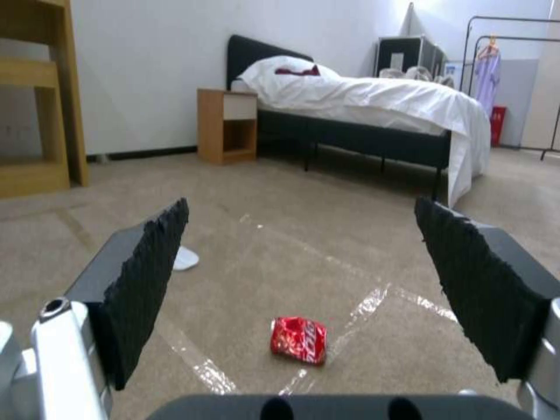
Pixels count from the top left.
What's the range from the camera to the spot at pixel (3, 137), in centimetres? That's 165.5 centimetres.
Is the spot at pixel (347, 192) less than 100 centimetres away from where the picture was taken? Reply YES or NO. NO
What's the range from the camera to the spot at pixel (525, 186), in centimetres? 247.7 centimetres.
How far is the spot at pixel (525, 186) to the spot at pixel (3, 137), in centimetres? roughly 386.8 centimetres
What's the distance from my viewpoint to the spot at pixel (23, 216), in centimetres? The depth is 119.7 centimetres.
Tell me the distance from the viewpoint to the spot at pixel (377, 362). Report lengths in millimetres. Roughly 662 millimetres.
